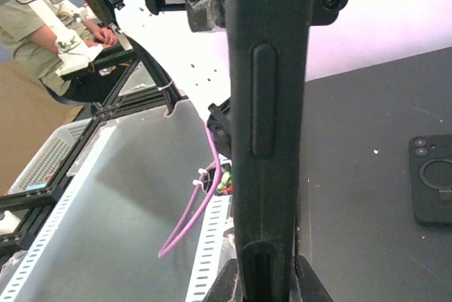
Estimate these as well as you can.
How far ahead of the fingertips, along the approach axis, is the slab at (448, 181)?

288 mm

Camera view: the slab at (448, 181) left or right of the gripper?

right

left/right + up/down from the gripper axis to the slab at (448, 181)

right 238 mm, then down 126 mm

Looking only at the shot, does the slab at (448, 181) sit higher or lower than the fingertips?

higher

